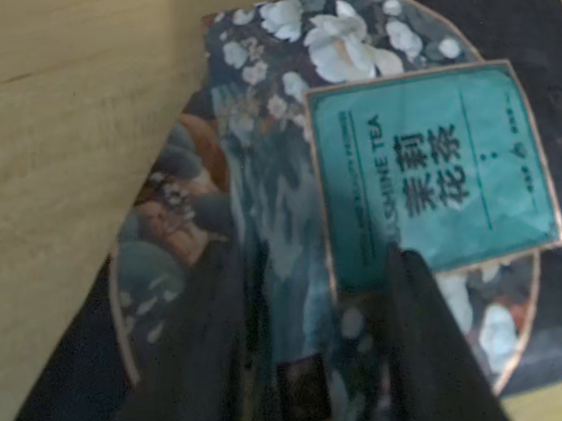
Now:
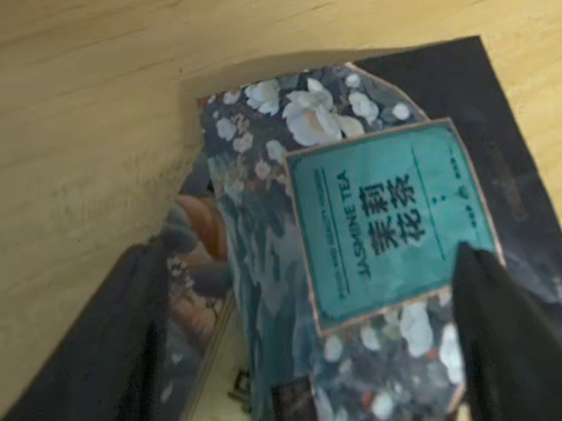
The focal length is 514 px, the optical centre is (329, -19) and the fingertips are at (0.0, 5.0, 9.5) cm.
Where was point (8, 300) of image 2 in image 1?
[49, 216]
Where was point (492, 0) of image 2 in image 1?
out of view
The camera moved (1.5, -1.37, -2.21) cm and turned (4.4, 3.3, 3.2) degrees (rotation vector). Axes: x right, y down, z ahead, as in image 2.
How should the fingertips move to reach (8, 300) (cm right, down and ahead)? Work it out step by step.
Same point in image 1: (49, 216)
Lens distortion: small
With the camera's turn undone = (49, 216) rotated by (-4.4, -3.3, -3.2) degrees = (12, 292)
Disparity in y = 292 - 300 = -8 px, too small to triangulate
Depth by eye ~ 11.8 cm
Right of the camera ~ -7.4 cm
Down from the camera ~ 6.9 cm
Offset = (right, down, depth) - fingertips = (-7.4, 6.9, 11.8) - (0.0, 5.0, 9.5) = (-7.4, 1.9, 2.3) cm
Between the fingers? no
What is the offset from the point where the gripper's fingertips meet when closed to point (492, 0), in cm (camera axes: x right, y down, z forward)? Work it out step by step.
Same point in image 1: out of view, so can't triangulate
Depth by eye ~ 16.7 cm
Right of the camera = (x - centre x) * depth / focal length = (492 - 329) * 16.7 / 514 = 5.3 cm
Down from the camera = (y - centre y) * depth / focal length = (0 - (-19)) * 16.7 / 514 = 0.6 cm
Offset = (right, down, depth) - fingertips = (5.3, 0.6, 16.7) - (0.0, 5.0, 9.5) = (5.3, -4.4, 7.2) cm
Between the fingers? no
